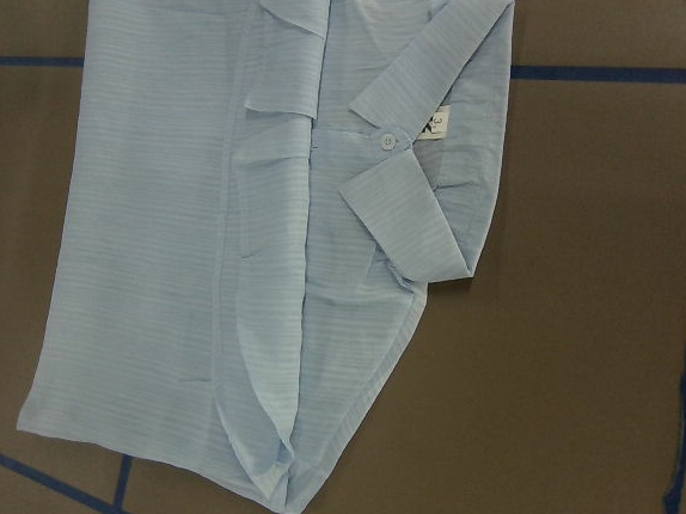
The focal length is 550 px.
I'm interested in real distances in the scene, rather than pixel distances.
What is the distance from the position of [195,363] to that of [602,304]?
30.6cm

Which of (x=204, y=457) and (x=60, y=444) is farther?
(x=60, y=444)

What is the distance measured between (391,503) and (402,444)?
0.041m

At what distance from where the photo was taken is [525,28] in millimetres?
383

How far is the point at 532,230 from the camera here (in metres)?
0.366

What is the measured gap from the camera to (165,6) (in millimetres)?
506

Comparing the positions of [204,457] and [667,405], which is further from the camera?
[204,457]

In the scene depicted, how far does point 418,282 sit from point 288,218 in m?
0.115

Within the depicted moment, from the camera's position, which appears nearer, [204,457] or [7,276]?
[204,457]

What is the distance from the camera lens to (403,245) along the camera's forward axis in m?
0.391

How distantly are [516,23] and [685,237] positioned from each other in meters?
0.183

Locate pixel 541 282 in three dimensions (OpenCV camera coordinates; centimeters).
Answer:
(13.0, 1.7, 36.0)

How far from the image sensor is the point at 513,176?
1.228 ft

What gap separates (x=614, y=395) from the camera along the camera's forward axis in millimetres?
337

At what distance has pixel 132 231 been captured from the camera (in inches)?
19.34

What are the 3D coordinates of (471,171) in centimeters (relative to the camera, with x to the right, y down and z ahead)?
(9.0, -6.0, 38.4)

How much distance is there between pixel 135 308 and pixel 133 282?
2.3cm

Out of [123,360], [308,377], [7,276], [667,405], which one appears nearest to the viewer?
[667,405]

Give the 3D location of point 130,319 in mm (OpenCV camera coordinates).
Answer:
(-182, 54, 478)

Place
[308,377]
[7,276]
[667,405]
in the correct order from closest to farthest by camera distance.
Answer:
[667,405] → [308,377] → [7,276]

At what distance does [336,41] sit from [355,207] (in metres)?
0.139

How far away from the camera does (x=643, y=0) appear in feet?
1.170

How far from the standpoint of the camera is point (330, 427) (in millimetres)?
402
